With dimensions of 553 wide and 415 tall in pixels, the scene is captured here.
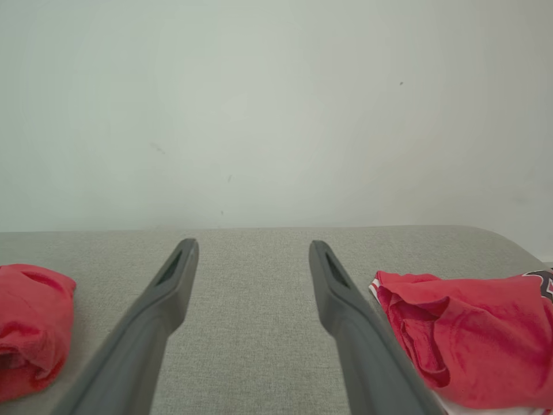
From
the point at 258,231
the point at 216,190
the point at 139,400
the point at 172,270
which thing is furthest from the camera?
the point at 216,190

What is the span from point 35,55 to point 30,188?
0.33 meters

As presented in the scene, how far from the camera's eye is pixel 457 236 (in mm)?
448

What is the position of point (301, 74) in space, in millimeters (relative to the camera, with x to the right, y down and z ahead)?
(50, -271, 576)

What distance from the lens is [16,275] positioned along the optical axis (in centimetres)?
23.0

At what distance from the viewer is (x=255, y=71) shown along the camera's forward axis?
22.48 inches

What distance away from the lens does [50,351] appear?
0.651 ft

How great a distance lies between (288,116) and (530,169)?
0.58 meters

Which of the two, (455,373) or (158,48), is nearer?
(455,373)

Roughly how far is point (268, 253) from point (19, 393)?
10.83 inches

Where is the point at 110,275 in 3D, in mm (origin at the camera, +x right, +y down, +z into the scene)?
(-206, 84, 335)

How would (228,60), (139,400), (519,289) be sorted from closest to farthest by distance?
(139,400) → (519,289) → (228,60)

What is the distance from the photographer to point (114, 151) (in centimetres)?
63.5

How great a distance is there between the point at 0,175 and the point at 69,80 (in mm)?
336

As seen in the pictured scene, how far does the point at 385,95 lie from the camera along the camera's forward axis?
601mm

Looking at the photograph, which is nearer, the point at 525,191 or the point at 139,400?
the point at 139,400

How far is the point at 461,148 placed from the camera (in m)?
0.66

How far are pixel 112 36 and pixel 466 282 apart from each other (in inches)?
27.58

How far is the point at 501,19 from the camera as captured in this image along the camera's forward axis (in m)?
0.55

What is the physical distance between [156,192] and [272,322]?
0.53 metres

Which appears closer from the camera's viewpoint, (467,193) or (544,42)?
(544,42)

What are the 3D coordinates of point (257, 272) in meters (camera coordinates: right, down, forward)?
(-0.024, 0.079, 0.344)

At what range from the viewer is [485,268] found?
366mm
